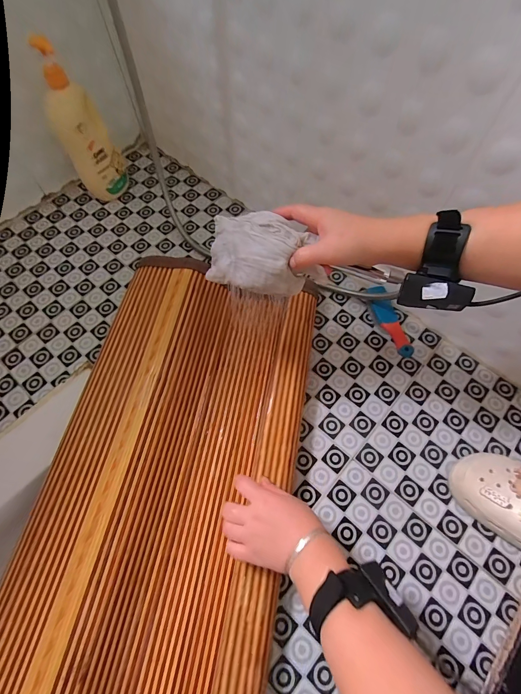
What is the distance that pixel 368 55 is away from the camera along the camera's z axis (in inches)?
14.91

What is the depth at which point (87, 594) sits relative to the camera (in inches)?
14.60

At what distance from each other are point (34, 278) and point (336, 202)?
634 mm

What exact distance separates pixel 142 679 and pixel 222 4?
927mm

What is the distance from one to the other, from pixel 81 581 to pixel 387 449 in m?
0.466

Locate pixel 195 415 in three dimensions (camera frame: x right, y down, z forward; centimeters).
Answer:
(-10.6, 11.5, 50.3)

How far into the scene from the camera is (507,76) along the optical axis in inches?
12.18

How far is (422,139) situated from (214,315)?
38.0 centimetres

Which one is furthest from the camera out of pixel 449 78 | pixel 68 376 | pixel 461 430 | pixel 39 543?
pixel 68 376

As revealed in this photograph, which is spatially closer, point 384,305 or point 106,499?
point 106,499

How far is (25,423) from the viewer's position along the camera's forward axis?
1.743ft

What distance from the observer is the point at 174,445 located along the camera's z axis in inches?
18.69

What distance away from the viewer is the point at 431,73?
0.341m

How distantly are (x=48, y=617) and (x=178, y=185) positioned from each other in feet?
2.779

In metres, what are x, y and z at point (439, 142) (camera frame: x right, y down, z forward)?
(0.219, -0.248, 0.384)

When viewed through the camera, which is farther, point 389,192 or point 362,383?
point 362,383

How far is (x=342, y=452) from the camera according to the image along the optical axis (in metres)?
0.494

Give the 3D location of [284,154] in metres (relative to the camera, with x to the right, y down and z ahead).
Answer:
(0.043, -0.337, 0.560)

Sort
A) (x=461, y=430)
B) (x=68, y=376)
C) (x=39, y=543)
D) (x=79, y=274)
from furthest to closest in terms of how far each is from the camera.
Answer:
(x=79, y=274)
(x=68, y=376)
(x=461, y=430)
(x=39, y=543)

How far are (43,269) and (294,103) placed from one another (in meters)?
0.591

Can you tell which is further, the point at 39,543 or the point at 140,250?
the point at 140,250

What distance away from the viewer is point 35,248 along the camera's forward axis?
709 mm

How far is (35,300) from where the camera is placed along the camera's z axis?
64.4 centimetres
